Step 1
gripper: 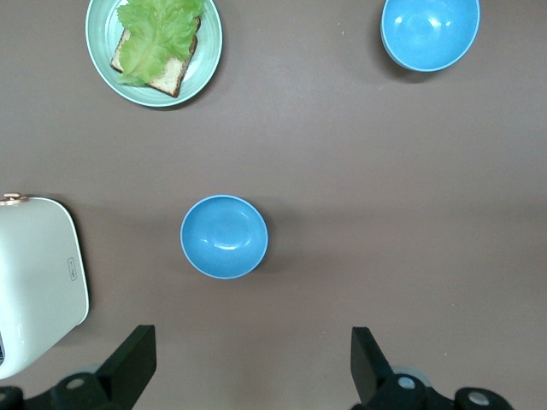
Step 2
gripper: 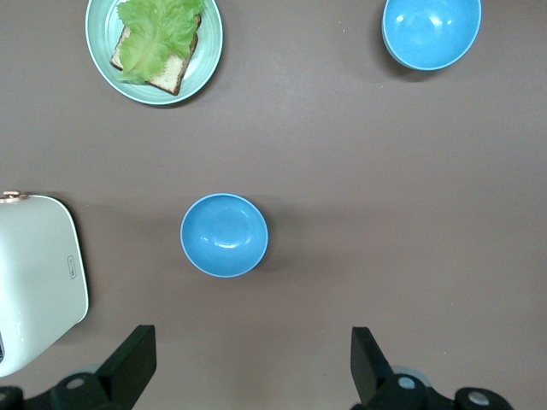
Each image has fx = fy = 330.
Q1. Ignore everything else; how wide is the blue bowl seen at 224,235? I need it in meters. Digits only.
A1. 0.138

